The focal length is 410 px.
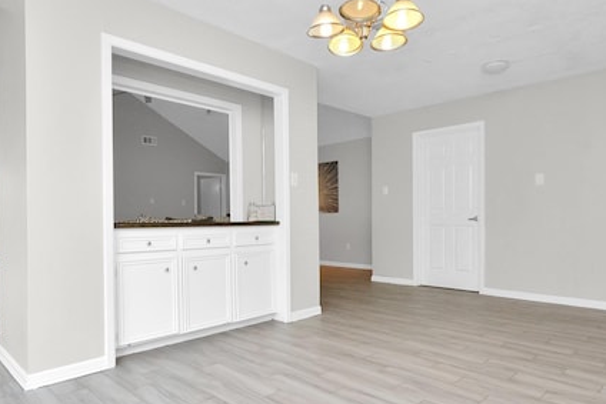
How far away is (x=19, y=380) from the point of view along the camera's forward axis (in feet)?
7.72

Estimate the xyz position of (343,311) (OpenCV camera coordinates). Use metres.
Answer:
(0.41, 1.14, 4.28)

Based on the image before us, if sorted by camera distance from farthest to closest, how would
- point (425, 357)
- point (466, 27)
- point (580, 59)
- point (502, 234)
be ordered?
point (502, 234) → point (580, 59) → point (466, 27) → point (425, 357)

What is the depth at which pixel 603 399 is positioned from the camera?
226 cm

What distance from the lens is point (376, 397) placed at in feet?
7.31

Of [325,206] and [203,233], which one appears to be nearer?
[203,233]

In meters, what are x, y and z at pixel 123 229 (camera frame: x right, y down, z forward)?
(-1.25, 0.19, 2.81)

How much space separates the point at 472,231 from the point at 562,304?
4.14ft

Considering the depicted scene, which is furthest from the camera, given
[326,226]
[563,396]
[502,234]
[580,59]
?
[326,226]

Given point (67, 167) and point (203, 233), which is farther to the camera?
point (203, 233)

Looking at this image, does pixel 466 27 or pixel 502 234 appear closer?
pixel 466 27

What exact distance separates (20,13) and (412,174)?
15.8 ft

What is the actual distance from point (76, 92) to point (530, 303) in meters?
4.90

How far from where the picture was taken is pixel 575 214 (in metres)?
4.66

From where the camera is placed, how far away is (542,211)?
4869mm

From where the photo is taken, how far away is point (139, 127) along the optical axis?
6471 millimetres

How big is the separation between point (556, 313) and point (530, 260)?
0.81 meters

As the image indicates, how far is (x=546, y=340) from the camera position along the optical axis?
3.32m

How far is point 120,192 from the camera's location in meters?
6.69

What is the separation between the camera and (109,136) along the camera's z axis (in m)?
2.68

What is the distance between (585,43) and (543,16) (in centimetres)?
81

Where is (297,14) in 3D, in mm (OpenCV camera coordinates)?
(-47, -1435, 3228)

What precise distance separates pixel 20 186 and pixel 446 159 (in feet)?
16.0
